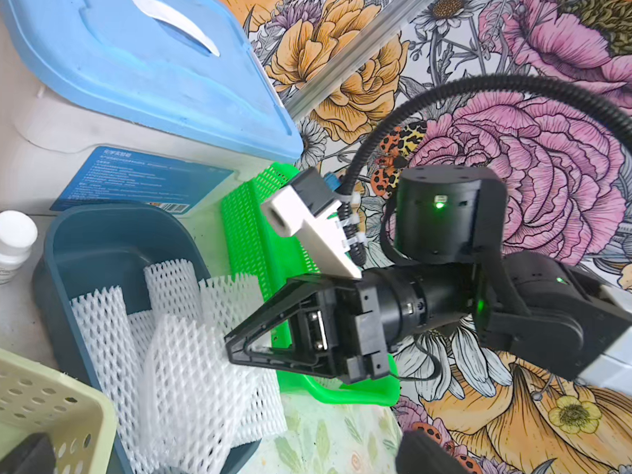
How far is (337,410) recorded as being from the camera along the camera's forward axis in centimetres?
56.8

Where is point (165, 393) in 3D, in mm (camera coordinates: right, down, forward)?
(-119, 116, 259)

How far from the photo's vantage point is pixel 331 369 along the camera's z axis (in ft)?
0.886

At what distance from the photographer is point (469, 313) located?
338 millimetres

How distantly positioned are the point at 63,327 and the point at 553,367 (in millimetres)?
366

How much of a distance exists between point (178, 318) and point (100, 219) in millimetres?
115

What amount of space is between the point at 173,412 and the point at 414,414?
25.88 inches

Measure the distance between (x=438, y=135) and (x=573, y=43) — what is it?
8.53 inches

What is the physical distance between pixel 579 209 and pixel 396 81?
38.7 cm

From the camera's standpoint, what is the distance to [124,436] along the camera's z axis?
0.230m

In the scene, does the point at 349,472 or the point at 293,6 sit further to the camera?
the point at 293,6

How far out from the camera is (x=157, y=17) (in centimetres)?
30.1

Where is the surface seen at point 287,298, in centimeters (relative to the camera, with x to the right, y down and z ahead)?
(-2.4, 4.4, 27.3)

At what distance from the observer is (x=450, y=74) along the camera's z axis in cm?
78.1

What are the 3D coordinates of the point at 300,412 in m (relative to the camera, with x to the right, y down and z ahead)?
(-0.025, 0.226, 0.490)

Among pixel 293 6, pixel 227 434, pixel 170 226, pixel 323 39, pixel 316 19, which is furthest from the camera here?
pixel 323 39

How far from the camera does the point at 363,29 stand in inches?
32.07

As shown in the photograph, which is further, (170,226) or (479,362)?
(479,362)

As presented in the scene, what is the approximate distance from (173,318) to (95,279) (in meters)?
0.102

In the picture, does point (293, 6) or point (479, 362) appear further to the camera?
point (479, 362)

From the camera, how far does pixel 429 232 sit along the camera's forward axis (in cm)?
30.0

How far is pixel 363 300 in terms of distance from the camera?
0.874ft

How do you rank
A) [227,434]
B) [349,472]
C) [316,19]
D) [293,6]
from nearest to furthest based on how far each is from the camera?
1. [227,434]
2. [349,472]
3. [293,6]
4. [316,19]
